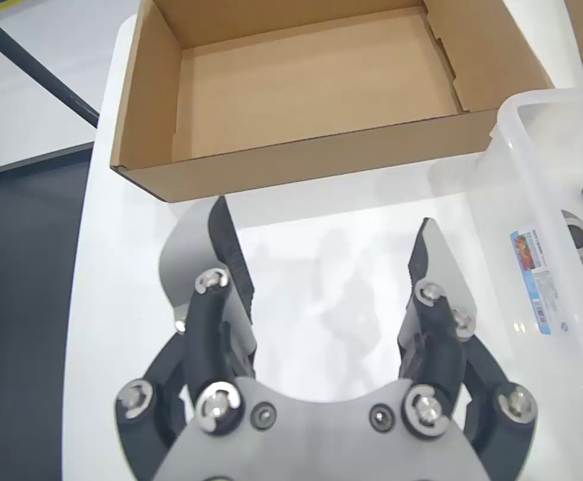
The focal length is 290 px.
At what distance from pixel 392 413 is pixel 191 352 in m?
0.052

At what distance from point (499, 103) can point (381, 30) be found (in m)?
0.161

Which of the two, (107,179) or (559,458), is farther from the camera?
(107,179)

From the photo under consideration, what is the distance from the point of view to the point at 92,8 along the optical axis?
113.9 cm

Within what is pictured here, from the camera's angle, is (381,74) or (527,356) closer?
(527,356)

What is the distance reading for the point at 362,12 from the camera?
29.6 cm

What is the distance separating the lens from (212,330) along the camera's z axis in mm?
83

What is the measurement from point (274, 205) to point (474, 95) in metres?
0.207

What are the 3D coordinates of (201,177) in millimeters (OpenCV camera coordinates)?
(-71, -51, 226)

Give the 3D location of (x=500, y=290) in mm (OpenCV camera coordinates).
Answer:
(156, 38, 204)

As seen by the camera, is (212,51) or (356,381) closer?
(356,381)

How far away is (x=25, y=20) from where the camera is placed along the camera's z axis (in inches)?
47.89

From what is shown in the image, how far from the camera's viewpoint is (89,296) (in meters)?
0.260

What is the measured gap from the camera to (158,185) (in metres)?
0.233

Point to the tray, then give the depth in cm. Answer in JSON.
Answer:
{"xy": [521, 142], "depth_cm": 14.3}

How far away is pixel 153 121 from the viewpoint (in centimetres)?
25.0

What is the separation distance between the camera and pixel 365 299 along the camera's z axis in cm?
22.2

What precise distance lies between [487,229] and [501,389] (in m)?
0.167
